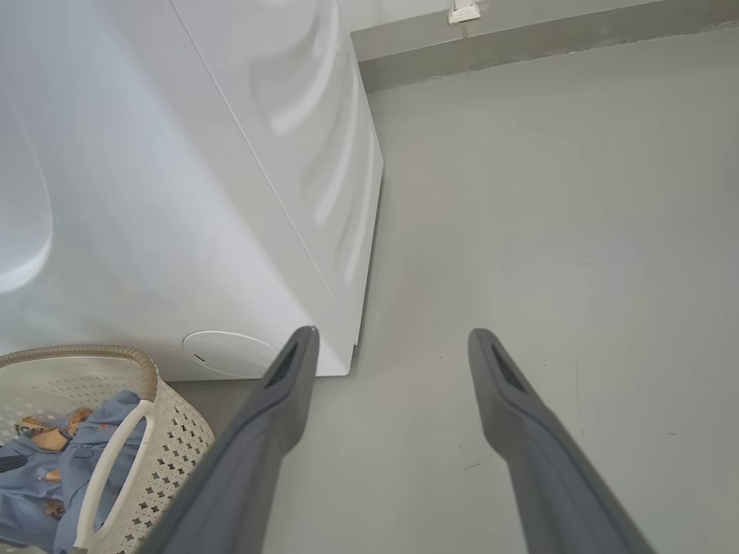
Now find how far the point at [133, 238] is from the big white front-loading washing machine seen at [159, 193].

5.6 cm

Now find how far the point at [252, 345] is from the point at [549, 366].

29.4 cm

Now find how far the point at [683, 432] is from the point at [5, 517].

60.5 cm

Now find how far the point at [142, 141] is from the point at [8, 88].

6.6 cm

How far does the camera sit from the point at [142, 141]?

The camera is 20.1 cm from the point at [142, 141].

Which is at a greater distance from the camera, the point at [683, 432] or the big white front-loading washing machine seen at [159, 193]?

It would be the point at [683, 432].

